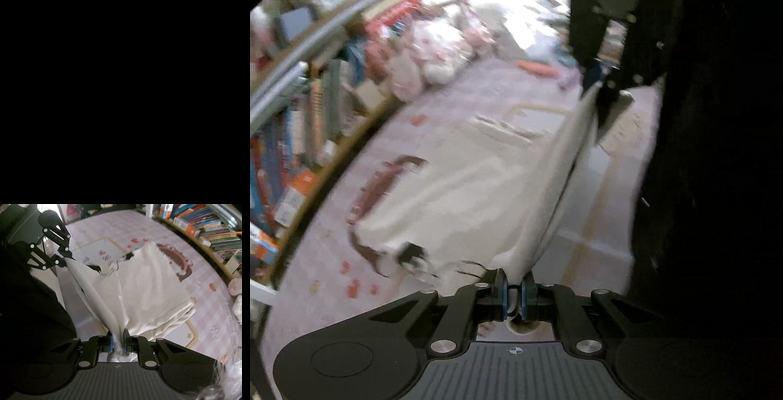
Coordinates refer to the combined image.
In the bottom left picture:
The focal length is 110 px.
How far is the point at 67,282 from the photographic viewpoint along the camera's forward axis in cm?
32.3

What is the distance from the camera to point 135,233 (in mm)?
429

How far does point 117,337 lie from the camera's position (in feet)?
0.400

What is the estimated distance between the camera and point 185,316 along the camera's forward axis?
247 mm

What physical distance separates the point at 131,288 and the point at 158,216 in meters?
0.552

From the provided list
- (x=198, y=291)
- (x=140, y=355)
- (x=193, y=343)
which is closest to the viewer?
(x=140, y=355)

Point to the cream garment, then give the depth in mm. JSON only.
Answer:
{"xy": [140, 288], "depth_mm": 291}

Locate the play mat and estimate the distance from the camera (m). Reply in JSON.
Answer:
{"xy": [208, 324], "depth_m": 0.248}

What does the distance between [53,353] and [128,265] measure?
12.18 inches

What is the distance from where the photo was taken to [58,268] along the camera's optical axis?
354 millimetres

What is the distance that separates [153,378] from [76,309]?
0.270 metres

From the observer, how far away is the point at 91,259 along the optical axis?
353 millimetres

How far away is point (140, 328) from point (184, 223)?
560 mm

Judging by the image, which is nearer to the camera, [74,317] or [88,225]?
[74,317]

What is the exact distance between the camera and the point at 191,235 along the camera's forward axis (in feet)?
1.273

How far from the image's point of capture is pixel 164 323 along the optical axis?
0.238m

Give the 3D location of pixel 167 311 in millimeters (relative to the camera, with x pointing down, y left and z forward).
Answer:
(14, -116, 248)

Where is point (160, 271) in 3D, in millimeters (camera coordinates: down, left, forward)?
(-102, -127, 313)

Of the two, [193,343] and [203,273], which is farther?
[203,273]
